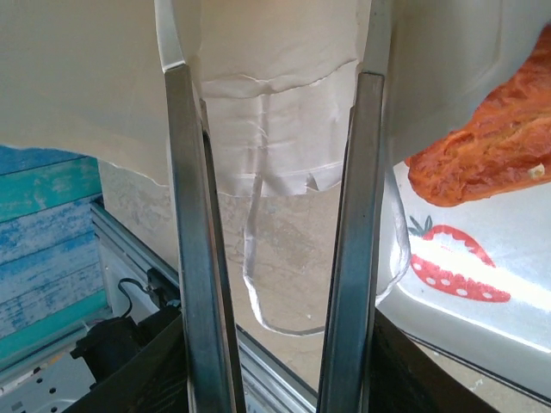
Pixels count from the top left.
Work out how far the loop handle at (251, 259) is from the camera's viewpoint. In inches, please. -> 13.5 inches, roughly.
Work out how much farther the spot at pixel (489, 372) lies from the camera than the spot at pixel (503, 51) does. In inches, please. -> My estimate is 3.2 inches.
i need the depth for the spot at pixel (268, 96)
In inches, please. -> Close to 8.6 inches.
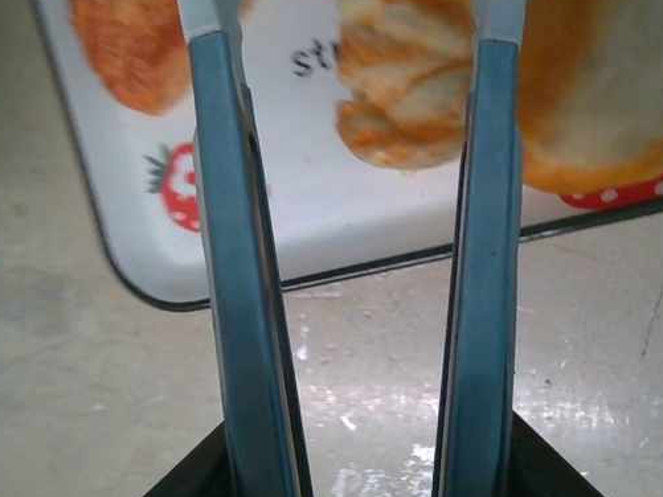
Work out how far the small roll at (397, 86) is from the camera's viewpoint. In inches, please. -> 7.8 inches, roughly.
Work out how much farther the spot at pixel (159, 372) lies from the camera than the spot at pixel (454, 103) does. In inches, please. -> My estimate is 4.4 inches.
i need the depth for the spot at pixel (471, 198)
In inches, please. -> Close to 3.2 inches.
